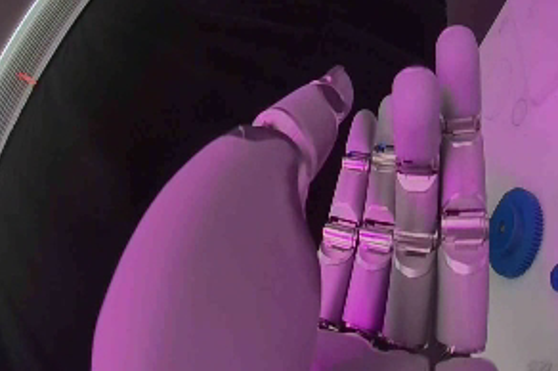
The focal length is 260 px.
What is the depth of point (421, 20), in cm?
76.3
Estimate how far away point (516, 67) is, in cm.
20.3
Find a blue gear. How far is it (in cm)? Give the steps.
Position in the image: (516, 224)
Edges: (510, 278), (520, 188)
Apparent span = sqrt((520 - 510)^2 + (278 - 188)^2) = 91 px
Real span ≈ 5.8 cm
Depth = focal length * real span / apparent span = 260 * 5.8 / 91 = 16.6 cm
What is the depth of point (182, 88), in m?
0.720
